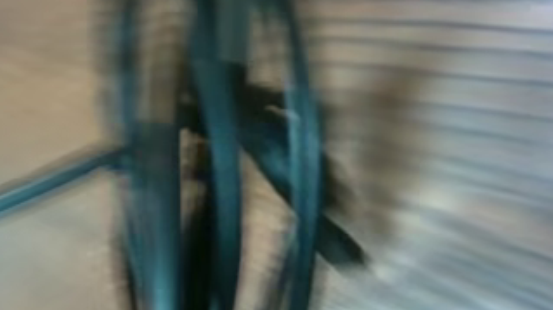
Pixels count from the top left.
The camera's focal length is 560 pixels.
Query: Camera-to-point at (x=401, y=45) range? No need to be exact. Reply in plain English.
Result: That's 7 in.
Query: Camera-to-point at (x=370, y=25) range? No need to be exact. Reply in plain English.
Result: That's 7 in.
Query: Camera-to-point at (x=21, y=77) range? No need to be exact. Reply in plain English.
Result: That's 11 in.
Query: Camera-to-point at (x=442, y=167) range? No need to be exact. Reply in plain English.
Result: That's 7 in.
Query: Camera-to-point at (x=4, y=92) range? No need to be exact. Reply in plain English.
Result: That's 12 in.
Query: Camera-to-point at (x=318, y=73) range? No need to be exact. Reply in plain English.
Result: That's 8 in.
